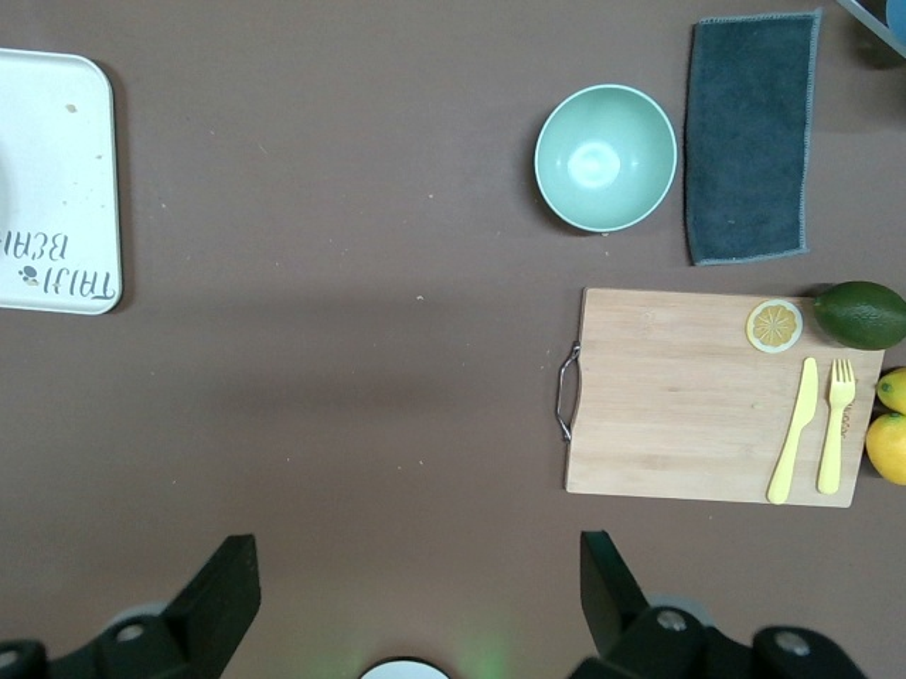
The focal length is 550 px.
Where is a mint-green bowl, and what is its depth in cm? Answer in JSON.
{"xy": [605, 152], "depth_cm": 55.3}
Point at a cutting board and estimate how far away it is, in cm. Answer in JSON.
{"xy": [684, 409], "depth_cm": 60.8}
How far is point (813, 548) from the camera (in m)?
0.646
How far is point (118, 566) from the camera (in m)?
0.677
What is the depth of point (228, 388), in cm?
62.4
